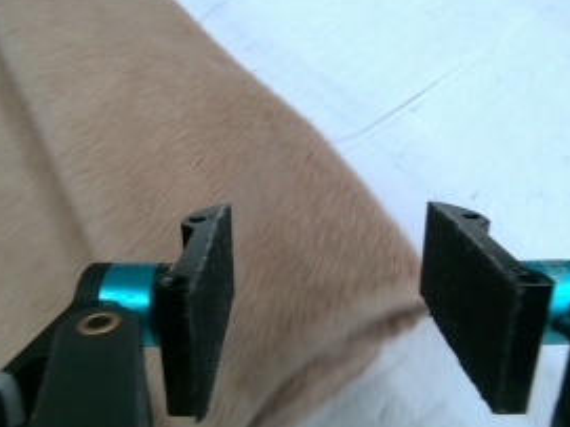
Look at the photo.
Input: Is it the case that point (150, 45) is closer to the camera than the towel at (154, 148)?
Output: No.
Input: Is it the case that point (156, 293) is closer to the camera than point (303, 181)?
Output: Yes.
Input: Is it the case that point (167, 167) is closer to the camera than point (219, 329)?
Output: No.
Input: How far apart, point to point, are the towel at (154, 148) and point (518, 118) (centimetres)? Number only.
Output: 17.2
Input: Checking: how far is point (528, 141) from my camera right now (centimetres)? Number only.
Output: 20.5
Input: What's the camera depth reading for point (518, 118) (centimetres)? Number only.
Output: 21.3
